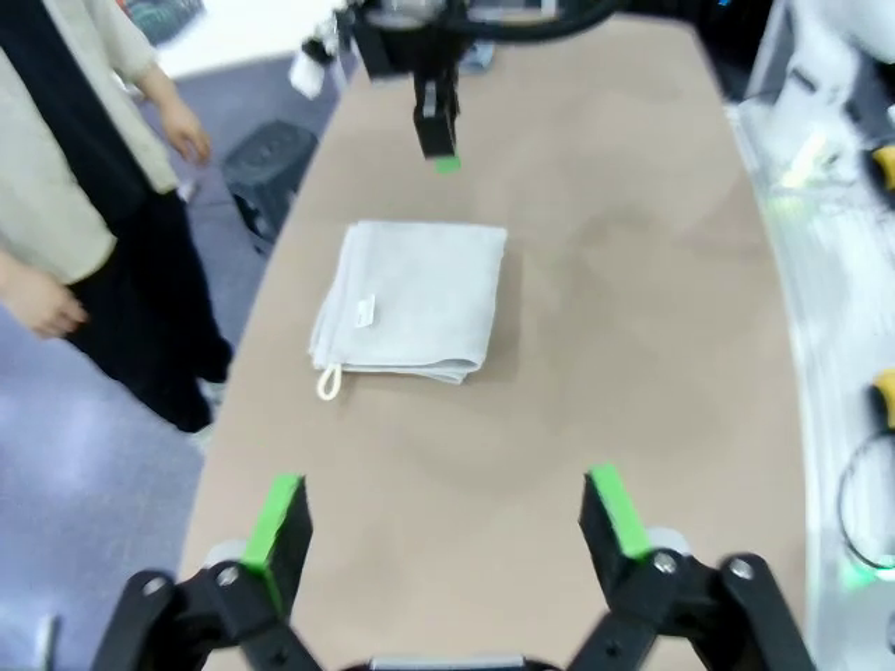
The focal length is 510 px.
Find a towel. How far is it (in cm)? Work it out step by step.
Pixel: (409, 306)
Endpoints: (322, 308), (493, 315)
Span in the image = sqrt((493 - 322)^2 + (315 - 308)^2) = 171 px
True span ≈ 18.1 cm
Depth = focal length * true span / span in the image = 510 * 18.1 / 171 = 54.0 cm
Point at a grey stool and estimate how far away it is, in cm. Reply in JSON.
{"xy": [266, 168], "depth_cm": 138.3}
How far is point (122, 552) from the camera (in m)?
1.319
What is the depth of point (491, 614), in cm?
38.1
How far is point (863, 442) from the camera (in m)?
0.514
